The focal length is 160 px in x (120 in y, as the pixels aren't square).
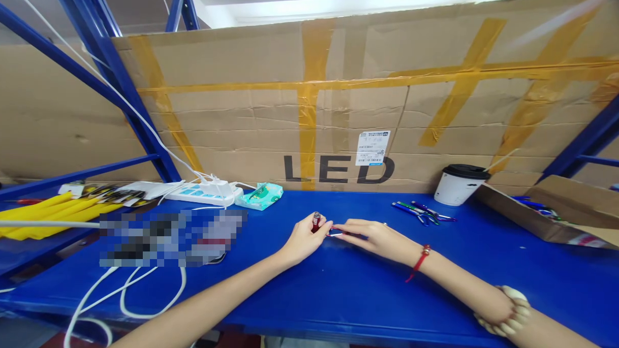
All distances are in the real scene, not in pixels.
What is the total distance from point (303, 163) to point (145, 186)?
1.724 ft

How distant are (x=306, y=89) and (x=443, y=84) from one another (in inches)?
11.62

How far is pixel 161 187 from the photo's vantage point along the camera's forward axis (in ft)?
1.526

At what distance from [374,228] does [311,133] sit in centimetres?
33.4

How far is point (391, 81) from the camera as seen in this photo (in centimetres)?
37.3

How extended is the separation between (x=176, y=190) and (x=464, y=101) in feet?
2.698

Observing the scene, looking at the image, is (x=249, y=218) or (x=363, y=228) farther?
(x=249, y=218)

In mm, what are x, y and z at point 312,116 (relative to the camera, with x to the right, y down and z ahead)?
(7, -196, 415)

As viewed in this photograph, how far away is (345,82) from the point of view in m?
0.381

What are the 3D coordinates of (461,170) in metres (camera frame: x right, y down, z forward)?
(0.385, -0.012, 0.439)

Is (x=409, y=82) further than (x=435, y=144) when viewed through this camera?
No

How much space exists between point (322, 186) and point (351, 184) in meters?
0.092

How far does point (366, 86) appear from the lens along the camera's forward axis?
37.9 centimetres

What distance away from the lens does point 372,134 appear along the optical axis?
437mm

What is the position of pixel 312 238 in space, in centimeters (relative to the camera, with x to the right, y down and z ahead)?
(0.4, 14.1, 26.6)

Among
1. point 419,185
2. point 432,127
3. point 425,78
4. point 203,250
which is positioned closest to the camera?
point 203,250

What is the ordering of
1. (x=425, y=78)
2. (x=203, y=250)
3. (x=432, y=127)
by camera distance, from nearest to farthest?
(x=203, y=250)
(x=425, y=78)
(x=432, y=127)

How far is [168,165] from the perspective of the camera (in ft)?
1.587

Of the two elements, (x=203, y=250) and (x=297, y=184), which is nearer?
(x=203, y=250)

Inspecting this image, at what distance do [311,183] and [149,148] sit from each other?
0.512m

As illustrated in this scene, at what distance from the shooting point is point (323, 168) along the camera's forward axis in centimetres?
50.7

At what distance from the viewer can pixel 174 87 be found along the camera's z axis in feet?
1.234

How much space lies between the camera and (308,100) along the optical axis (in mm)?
395
